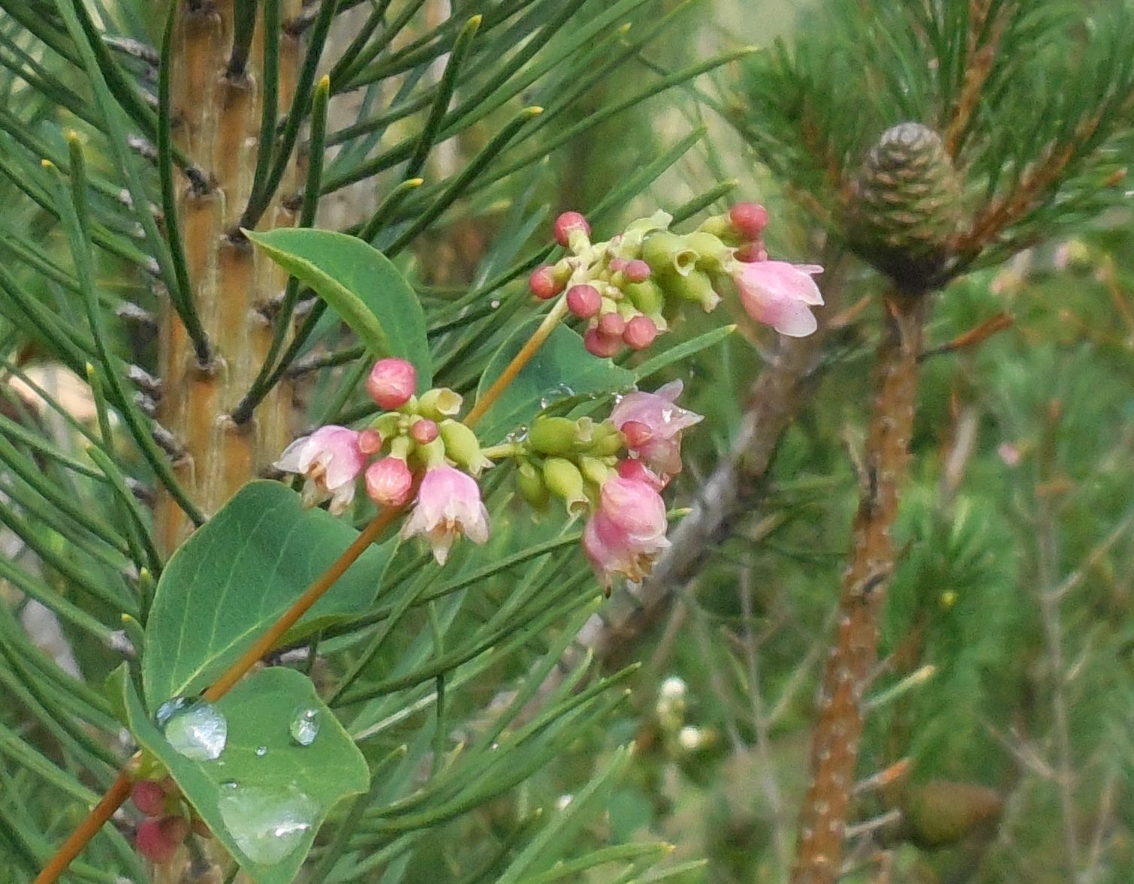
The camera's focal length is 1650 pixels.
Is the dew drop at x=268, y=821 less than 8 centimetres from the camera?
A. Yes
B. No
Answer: B
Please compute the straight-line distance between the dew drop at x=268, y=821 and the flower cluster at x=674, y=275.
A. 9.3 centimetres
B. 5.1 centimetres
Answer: B
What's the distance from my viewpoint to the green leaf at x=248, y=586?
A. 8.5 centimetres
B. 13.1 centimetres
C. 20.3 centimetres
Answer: B
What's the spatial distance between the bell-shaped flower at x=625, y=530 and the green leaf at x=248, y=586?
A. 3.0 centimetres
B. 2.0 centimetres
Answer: A
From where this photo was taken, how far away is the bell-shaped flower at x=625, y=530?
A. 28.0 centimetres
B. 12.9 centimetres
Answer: B
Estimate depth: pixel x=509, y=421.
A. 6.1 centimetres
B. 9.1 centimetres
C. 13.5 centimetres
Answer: C
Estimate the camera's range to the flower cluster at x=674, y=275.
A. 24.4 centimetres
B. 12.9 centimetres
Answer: B
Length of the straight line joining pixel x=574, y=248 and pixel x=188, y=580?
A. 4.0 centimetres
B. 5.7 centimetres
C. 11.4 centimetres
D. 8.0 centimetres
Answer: A
